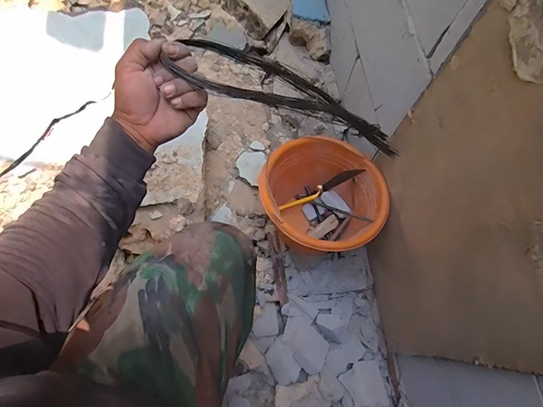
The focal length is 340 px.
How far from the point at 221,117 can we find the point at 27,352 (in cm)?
72.4

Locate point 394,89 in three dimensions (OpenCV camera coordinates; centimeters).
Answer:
(29.8, -27.7, 81.8)

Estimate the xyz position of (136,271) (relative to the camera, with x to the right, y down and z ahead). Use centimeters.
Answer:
(-18.6, 9.4, 46.6)

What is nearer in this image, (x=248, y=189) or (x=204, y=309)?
(x=204, y=309)

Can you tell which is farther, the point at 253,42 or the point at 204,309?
the point at 253,42

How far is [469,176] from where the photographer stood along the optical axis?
442mm

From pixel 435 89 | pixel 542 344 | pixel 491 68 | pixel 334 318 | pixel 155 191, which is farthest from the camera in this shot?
pixel 334 318

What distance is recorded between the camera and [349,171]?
0.72 metres

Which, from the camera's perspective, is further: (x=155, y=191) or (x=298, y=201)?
(x=298, y=201)

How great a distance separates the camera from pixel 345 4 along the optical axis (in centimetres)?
84.6

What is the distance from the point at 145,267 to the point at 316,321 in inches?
17.77

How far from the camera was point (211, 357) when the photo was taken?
0.44 m

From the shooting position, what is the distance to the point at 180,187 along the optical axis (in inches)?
27.92

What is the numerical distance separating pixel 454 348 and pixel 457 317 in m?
0.05

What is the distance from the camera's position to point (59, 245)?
0.37 m

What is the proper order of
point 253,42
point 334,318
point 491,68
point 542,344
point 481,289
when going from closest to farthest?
point 542,344, point 491,68, point 481,289, point 334,318, point 253,42

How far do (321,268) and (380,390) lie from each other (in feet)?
0.95

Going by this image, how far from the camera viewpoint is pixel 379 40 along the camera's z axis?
80.4cm

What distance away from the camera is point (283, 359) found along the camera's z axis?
730mm

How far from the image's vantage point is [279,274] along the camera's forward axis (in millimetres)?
798

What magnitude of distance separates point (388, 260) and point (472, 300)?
0.28 m

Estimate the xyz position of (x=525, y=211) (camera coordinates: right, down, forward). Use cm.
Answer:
(26.4, 0.8, 35.0)

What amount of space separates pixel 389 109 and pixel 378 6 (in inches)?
9.21
